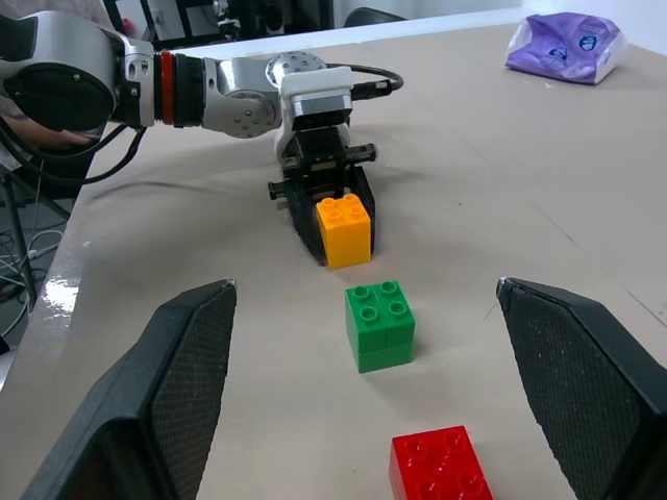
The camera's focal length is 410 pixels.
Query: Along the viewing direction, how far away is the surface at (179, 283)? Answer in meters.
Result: ~0.291 m
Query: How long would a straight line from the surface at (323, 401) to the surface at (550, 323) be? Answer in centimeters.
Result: ~15.9 cm
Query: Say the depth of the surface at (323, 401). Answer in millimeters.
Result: ~218 mm
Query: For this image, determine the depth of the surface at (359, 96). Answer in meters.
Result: ~0.334 m
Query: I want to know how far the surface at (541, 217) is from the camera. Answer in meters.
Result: ~0.321 m
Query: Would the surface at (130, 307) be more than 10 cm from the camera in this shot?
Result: Yes
